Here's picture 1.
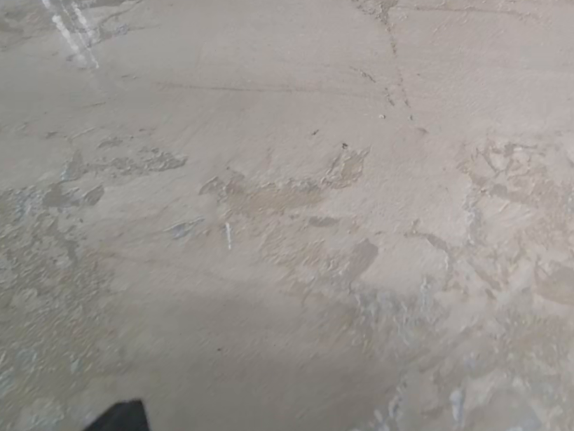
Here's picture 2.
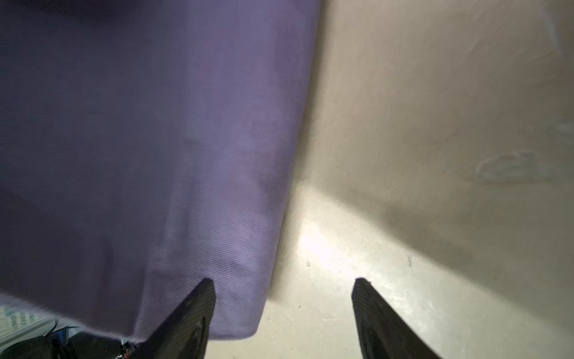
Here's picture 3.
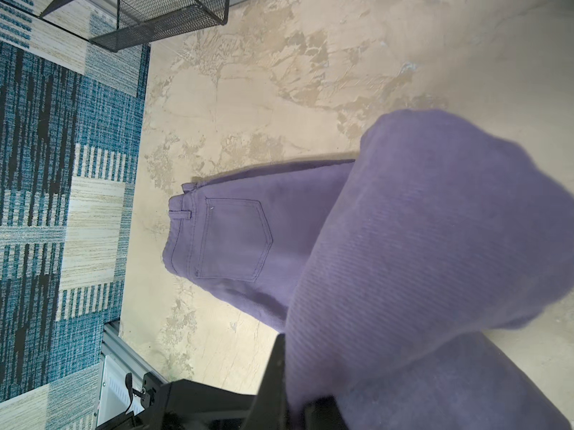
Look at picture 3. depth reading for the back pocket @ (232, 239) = 40.2cm.
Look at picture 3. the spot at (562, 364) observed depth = 21.1cm.
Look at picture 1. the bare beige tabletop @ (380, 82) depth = 23.8cm.
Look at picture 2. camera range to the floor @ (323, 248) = 14.5cm.
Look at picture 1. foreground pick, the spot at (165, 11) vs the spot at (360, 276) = The spot at (360, 276).
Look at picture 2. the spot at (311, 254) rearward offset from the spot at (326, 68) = 2.4cm.
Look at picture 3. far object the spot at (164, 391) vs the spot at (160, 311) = The spot at (160, 311).
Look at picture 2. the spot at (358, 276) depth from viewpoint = 13.5cm.
